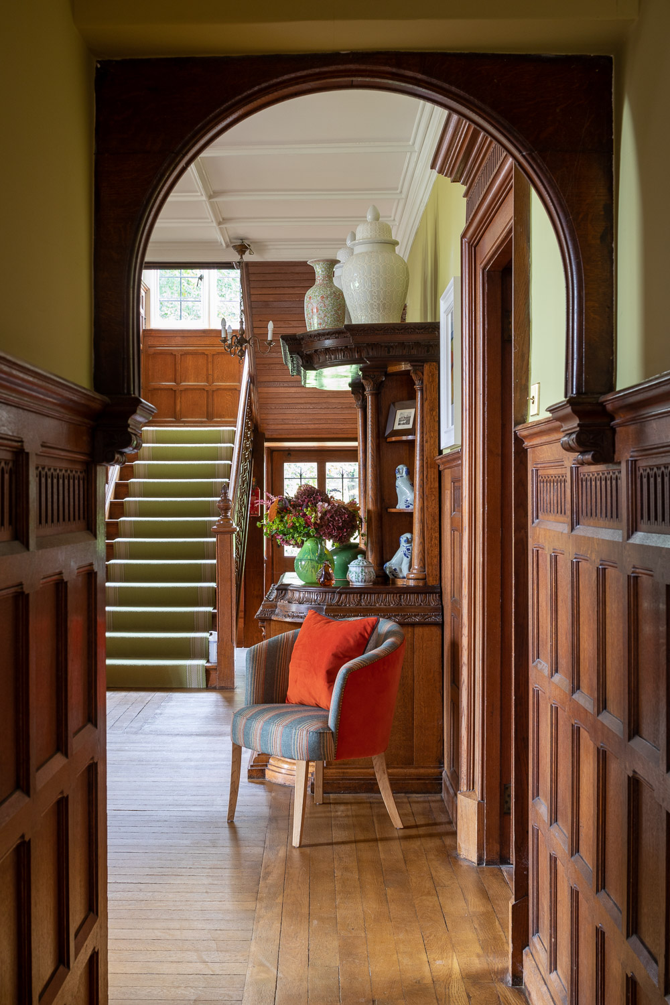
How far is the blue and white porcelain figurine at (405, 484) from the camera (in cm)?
461.3
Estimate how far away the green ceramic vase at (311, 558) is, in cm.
450.8
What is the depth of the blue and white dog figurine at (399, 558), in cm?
452.7
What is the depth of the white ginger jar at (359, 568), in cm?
438.7
